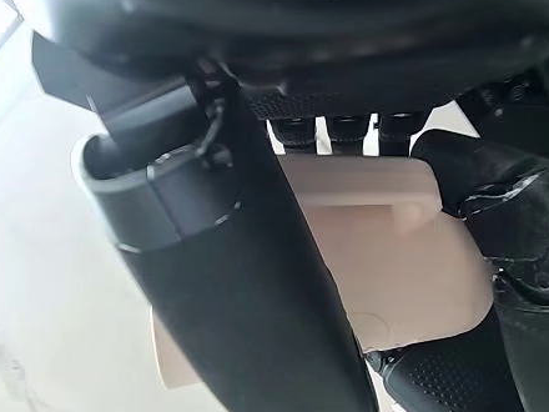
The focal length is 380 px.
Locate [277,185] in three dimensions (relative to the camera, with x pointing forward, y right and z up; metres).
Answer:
(0.066, 0.001, 0.004)

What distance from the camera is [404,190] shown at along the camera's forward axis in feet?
0.289

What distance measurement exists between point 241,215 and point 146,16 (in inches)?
1.20

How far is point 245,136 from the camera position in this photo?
2.42 inches

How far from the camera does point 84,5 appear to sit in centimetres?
5.0

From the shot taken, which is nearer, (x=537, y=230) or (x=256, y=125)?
(x=256, y=125)

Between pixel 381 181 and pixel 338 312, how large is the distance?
0.033 metres

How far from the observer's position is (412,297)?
0.099 metres

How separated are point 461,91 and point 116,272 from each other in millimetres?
779

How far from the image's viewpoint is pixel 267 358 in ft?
0.236

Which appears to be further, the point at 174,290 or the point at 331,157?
the point at 331,157

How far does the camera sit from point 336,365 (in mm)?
75

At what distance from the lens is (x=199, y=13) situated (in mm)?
49

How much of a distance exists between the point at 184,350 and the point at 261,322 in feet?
0.054

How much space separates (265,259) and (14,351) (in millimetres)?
868

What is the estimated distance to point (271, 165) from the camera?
2.58 inches

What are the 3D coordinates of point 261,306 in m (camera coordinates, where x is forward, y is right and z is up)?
(0.067, -0.002, -0.018)

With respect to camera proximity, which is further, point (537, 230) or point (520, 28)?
point (537, 230)

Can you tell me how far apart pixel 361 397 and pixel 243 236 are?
49 mm

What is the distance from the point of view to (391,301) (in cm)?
9.9

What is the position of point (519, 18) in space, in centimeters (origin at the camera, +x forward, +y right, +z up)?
(4.8, 3.3, 2.5)
